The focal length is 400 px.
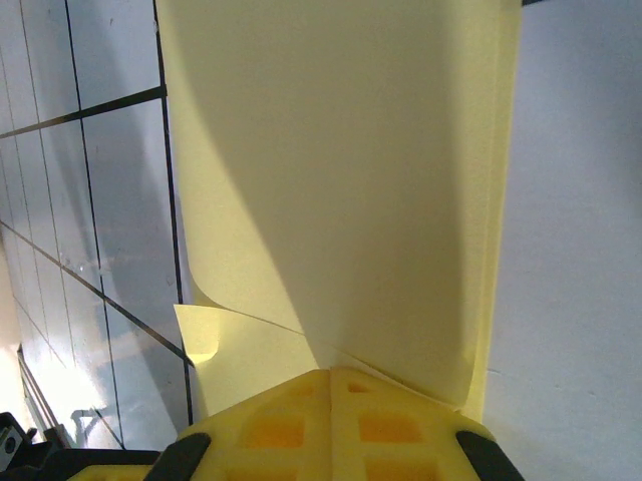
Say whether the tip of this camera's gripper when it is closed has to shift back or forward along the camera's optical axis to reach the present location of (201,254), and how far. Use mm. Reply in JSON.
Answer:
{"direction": "forward", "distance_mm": 39}

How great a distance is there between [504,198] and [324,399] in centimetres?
4.8

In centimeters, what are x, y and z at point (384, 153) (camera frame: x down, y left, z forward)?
(-1.7, -1.2, 7.6)

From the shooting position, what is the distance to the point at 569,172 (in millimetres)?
55

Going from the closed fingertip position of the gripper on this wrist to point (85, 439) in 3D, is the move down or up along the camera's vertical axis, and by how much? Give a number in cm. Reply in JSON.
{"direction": "down", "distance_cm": 13.1}

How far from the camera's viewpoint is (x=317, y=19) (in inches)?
3.22

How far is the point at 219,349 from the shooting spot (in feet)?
0.44

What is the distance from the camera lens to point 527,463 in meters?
0.07

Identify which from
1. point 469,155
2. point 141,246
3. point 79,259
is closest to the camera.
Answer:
point 469,155

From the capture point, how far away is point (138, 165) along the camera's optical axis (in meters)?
0.16

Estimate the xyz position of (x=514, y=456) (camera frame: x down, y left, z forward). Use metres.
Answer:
(0.036, -0.033, 0.067)

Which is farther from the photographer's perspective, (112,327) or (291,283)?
(112,327)

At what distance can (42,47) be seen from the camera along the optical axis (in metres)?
0.24

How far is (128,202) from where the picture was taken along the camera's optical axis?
6.87 inches

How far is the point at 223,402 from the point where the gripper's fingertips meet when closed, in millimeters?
62

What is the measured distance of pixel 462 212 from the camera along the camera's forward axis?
6.7 centimetres

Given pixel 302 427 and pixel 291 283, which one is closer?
pixel 302 427

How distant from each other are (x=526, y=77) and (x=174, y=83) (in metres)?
0.11

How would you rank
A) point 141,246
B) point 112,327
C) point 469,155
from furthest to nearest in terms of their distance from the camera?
1. point 112,327
2. point 141,246
3. point 469,155

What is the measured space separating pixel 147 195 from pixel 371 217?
0.11 meters

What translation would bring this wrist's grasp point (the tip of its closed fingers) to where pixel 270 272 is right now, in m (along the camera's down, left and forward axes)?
(-0.027, 0.016, 0.014)

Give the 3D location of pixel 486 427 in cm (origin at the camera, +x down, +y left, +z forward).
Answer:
(3.2, -2.9, 7.0)

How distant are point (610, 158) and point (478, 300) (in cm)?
2.8

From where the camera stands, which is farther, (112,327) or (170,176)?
(112,327)

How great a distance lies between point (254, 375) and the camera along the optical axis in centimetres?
12.1

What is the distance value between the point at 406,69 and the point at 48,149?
281 millimetres
